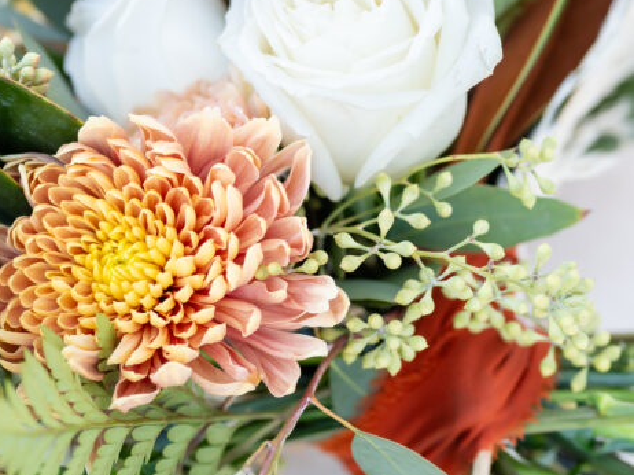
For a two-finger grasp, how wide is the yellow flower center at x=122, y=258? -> 2.5 cm.
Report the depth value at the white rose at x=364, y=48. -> 36.2 cm.
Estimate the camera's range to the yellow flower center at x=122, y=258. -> 33.2 cm.
